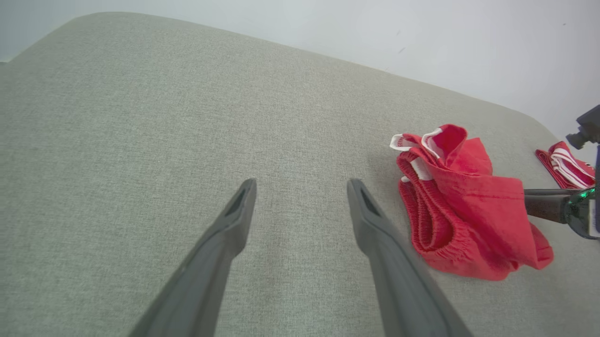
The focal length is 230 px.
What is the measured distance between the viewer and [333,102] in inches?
12.11

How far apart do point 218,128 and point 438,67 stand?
64.5 cm

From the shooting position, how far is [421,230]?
0.213 m

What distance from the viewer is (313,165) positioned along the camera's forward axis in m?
0.236

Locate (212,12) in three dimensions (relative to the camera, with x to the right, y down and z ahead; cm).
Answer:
(-19.6, -34.0, 51.0)

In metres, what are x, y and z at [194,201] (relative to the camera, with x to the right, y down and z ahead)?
(-0.087, 0.034, 0.190)

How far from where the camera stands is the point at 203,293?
6.1cm

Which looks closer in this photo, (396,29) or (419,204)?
(419,204)

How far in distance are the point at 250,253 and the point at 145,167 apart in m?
0.117

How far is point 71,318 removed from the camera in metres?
0.136

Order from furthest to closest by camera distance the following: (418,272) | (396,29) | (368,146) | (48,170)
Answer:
(396,29)
(368,146)
(48,170)
(418,272)

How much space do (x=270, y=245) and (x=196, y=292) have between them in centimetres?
13.1

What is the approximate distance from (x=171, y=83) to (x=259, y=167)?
0.495ft

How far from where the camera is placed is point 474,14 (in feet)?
1.694

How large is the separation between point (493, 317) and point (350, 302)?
15.3 cm

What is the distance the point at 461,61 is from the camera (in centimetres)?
60.5

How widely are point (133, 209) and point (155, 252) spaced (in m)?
0.039

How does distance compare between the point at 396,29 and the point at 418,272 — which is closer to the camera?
the point at 418,272

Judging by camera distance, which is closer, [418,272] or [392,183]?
[418,272]

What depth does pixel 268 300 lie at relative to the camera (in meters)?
0.169

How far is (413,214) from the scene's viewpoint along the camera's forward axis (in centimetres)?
22.6

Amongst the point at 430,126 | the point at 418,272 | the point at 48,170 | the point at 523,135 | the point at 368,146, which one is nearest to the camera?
the point at 418,272

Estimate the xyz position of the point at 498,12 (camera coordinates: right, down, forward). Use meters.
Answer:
(0.471, -0.353, 0.512)
